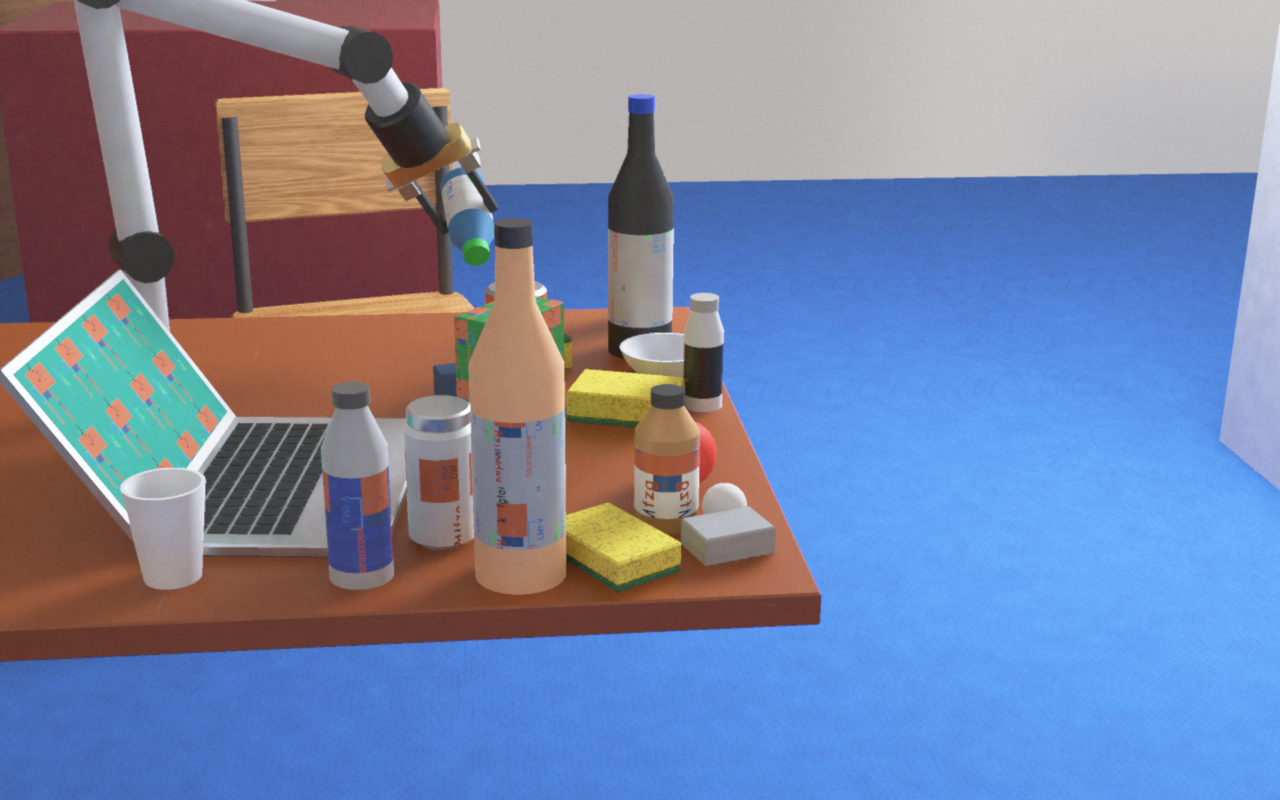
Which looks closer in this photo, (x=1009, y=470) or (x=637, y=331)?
(x=637, y=331)

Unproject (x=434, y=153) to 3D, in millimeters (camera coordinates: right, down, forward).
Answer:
(-224, -268, 1708)

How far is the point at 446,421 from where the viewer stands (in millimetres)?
1314

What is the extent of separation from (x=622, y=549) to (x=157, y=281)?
63.4 centimetres

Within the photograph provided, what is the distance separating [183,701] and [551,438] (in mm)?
1481

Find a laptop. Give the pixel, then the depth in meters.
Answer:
[173, 417], 1.502 meters

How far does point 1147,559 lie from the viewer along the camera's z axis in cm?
300.2

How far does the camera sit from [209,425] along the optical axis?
5.116 ft

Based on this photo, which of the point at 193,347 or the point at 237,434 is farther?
the point at 193,347

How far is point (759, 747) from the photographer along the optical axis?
2.385 m

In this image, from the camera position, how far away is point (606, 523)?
1.346m

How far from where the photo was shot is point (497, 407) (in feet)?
4.025

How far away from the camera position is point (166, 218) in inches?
125.99

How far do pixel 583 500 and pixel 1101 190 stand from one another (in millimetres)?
4980

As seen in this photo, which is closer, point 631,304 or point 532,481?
point 532,481

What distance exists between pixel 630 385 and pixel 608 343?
0.217 m

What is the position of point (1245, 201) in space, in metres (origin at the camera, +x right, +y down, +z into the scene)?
(2.255, -0.739, 5.850)

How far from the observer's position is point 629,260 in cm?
179.8
